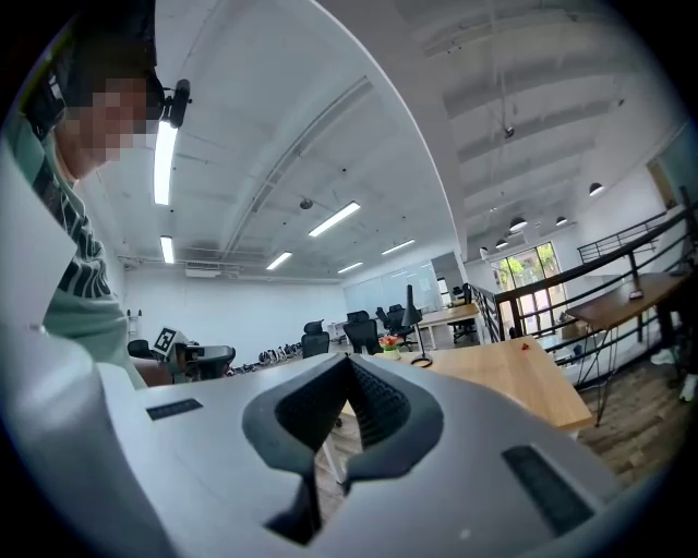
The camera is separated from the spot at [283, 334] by 5.5 m.
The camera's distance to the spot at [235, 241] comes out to 3.9 m.
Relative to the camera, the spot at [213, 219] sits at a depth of 2.8 m.
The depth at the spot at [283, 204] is 3.3 m.
